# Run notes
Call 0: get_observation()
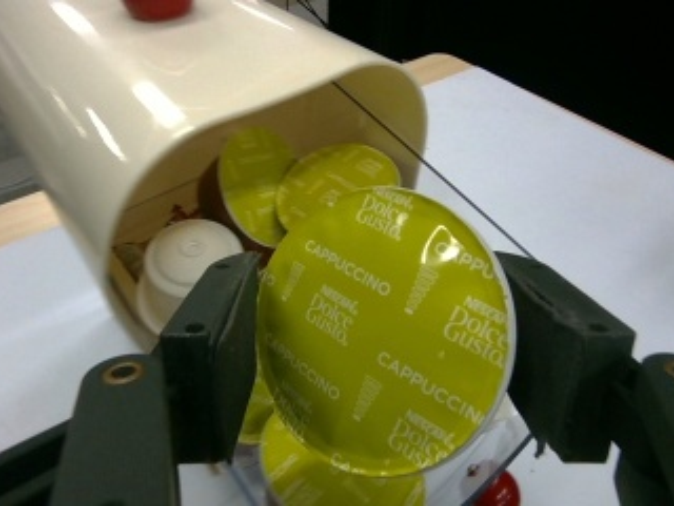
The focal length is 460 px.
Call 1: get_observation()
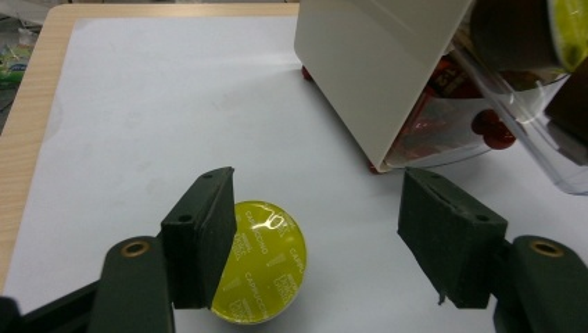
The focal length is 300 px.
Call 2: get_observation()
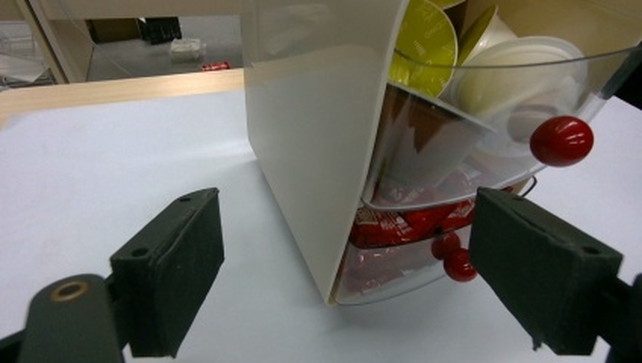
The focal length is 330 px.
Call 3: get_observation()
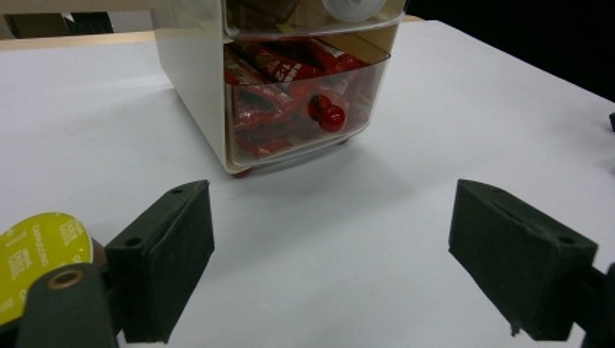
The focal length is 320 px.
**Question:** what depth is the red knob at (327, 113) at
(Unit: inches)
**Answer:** About 7.6 inches.

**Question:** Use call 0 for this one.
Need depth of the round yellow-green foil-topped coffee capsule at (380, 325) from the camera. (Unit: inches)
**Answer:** About 3.4 inches.

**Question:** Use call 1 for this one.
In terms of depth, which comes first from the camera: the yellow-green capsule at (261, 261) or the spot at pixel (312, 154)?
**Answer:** The yellow-green capsule at (261, 261).

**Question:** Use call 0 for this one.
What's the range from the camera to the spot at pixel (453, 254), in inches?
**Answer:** About 3.4 inches.

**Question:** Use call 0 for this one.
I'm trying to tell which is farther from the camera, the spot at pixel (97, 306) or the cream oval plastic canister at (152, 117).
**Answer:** The spot at pixel (97, 306).

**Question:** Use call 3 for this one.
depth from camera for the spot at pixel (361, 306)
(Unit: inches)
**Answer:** About 6.7 inches.

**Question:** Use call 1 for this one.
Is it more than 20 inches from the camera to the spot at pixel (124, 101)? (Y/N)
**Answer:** N.

